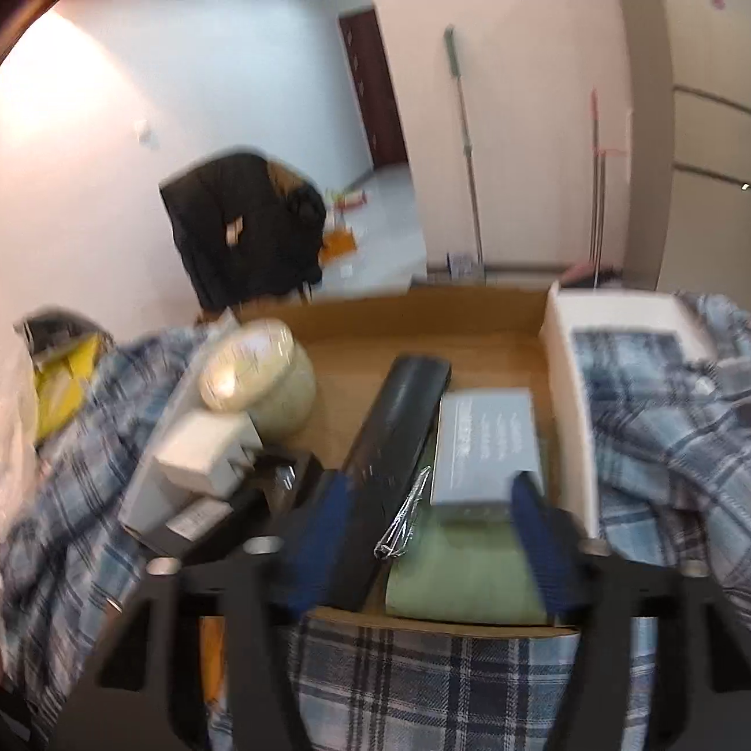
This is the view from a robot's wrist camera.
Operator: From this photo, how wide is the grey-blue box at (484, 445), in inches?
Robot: 1.8 in
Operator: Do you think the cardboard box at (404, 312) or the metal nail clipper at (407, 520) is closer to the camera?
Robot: The metal nail clipper
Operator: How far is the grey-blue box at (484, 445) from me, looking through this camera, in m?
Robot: 0.159 m
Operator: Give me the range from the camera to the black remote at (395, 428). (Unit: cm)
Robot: 18.7 cm
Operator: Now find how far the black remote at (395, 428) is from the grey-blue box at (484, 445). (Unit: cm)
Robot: 5.2 cm
